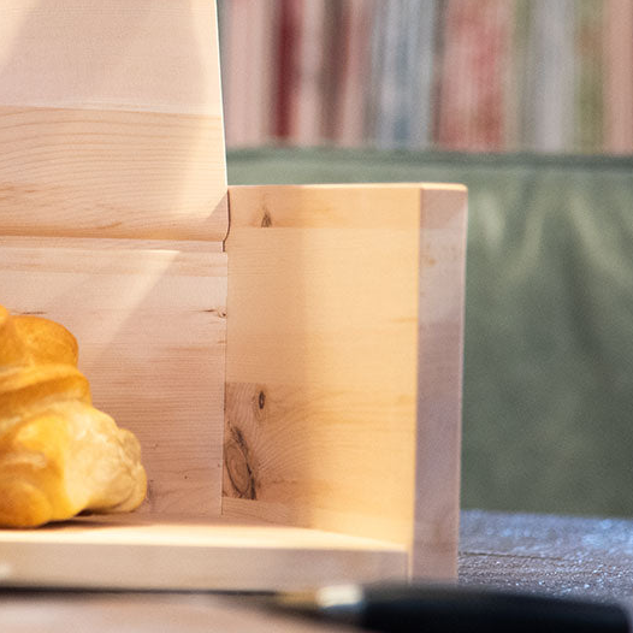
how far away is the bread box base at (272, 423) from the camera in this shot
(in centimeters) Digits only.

123.4

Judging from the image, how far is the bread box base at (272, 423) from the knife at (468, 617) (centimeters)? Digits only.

32.2

